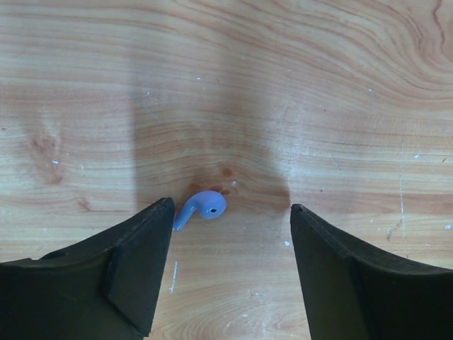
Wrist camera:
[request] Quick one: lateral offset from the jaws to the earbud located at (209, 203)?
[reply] It's 0.010m left.
